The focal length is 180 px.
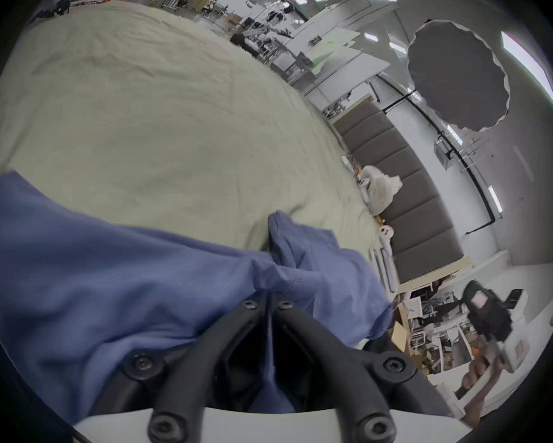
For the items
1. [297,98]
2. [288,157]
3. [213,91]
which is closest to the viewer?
[213,91]

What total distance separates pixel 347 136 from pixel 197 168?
1140 millimetres

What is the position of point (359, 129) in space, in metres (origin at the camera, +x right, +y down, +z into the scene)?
(0.537, -0.580, 0.949)

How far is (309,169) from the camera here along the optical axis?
0.344 metres

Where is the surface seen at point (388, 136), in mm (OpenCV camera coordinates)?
(652, -487, 814)

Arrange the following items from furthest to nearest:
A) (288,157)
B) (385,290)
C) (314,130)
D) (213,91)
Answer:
(314,130)
(385,290)
(288,157)
(213,91)

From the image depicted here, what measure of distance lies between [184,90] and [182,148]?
11.5 cm

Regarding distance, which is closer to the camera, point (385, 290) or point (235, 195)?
point (235, 195)

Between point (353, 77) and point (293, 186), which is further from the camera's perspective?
point (353, 77)

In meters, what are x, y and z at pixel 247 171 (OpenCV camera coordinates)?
(-0.034, -0.058, 0.195)

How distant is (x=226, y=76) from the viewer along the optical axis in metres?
0.275

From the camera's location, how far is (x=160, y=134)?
12.3cm

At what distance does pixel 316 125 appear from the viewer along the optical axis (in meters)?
0.656

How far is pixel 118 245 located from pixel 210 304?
2.54 inches

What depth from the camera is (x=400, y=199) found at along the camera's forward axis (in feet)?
2.449

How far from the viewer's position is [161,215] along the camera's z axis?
10.4 cm

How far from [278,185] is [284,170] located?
46mm

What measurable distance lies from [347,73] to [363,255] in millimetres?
3302

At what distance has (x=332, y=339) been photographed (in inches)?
2.47

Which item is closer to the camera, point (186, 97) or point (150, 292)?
point (150, 292)

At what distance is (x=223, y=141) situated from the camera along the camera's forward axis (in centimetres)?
18.4

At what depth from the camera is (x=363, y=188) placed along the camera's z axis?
69.3cm

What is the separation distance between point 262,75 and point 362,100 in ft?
2.837
